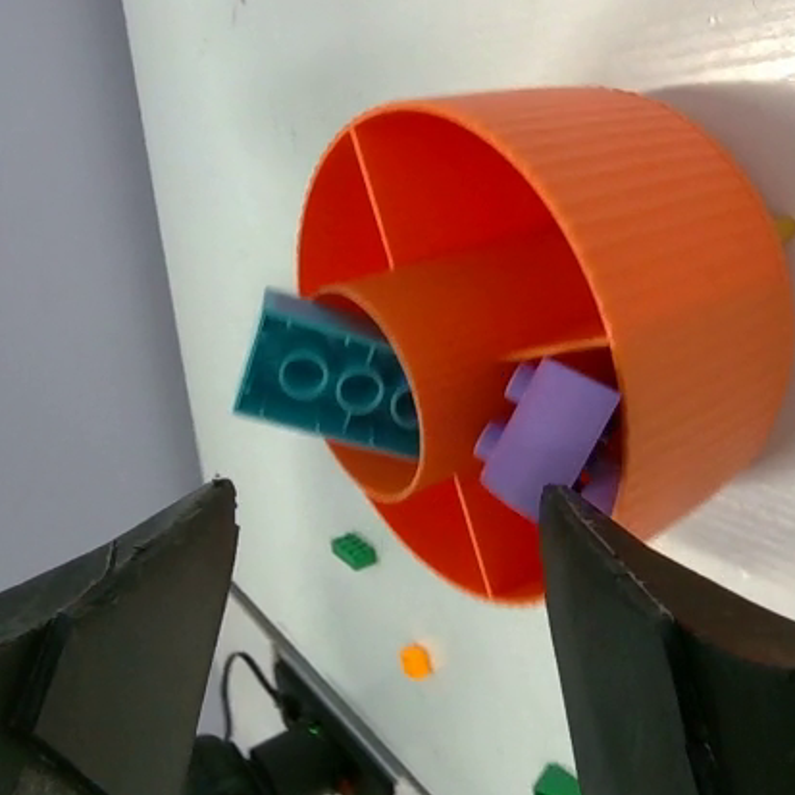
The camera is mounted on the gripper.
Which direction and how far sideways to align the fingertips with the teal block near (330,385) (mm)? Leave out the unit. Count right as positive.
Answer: -18
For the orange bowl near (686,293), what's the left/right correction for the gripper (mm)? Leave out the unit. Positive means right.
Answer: 68
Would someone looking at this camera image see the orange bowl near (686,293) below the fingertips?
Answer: no
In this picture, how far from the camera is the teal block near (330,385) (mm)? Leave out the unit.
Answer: 209
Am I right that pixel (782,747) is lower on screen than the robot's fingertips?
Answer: yes
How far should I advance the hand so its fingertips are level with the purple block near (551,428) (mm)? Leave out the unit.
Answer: 18
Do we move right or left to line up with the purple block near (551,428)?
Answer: right
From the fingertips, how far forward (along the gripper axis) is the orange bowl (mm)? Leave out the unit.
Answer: 50
